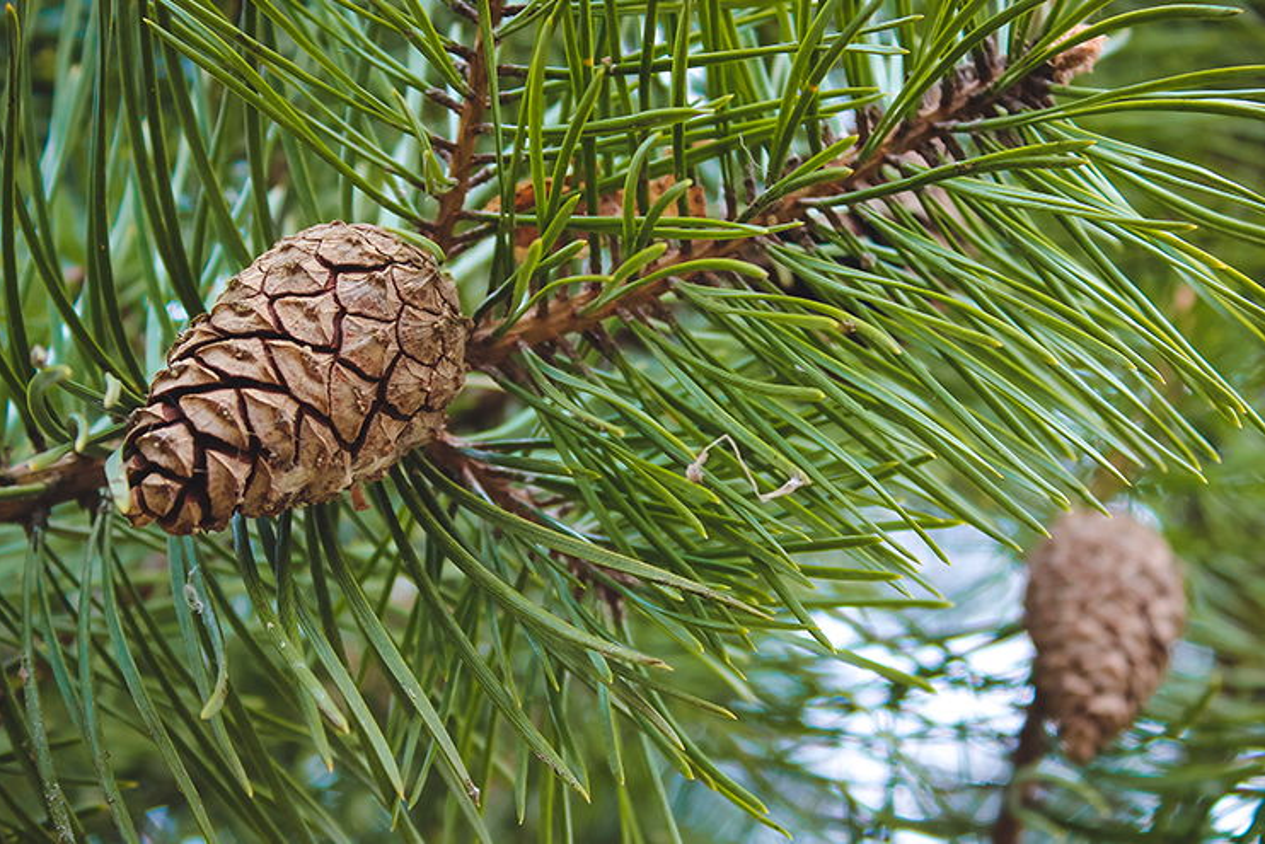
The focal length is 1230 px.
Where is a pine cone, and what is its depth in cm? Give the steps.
Location: (297, 379)
Opposite edges: (127, 512), (444, 275)
Span in pixels = sqrt((444 - 127)^2 + (512 - 275)^2) = 396 px
Physical span ≈ 4.7 cm
Depth = focal length * physical span / span in pixels = 1230 * 4.7 / 396 = 14.6 cm
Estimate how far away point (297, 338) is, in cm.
14.5
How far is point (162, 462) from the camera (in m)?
0.14
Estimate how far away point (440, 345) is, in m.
0.15
